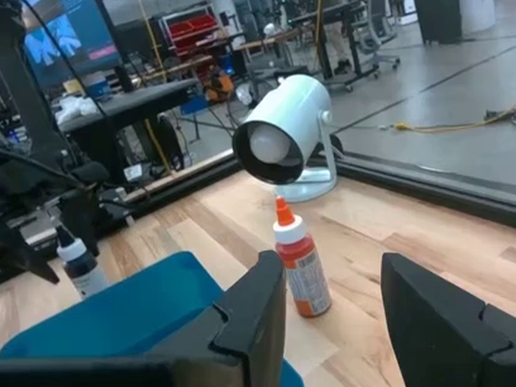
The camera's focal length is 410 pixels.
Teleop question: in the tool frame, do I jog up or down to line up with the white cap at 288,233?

down

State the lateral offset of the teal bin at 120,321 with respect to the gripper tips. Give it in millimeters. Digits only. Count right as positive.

-191

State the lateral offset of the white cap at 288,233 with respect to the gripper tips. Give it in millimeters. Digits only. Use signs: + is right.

-16

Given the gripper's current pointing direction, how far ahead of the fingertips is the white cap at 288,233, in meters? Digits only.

0.23

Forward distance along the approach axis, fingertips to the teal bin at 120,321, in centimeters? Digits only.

25

